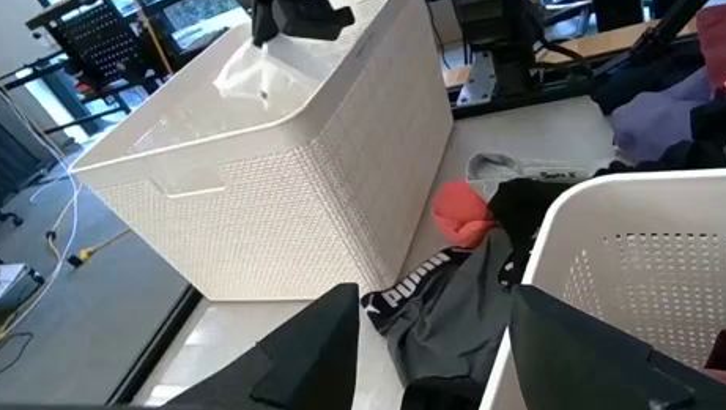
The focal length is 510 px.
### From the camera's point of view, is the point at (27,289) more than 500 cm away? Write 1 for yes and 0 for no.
0

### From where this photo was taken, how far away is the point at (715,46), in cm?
46.3 cm

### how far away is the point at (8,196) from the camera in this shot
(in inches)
169.8 in

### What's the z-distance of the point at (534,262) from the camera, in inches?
6.8 in

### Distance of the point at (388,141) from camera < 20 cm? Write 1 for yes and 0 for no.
0

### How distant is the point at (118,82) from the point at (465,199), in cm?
244.8 cm

